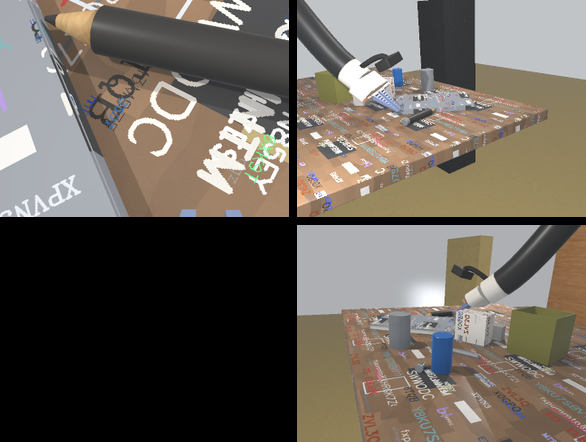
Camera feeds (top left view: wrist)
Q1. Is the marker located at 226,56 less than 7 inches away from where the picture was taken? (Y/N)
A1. Y.

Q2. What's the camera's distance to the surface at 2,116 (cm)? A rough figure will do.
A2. About 14 centimeters.

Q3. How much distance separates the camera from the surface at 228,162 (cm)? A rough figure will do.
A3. About 13 centimeters.

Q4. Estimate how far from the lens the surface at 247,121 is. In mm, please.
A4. About 134 millimeters.

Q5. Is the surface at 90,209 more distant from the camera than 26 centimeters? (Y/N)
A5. N.

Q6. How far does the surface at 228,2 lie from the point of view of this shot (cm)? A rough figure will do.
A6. About 15 centimeters.

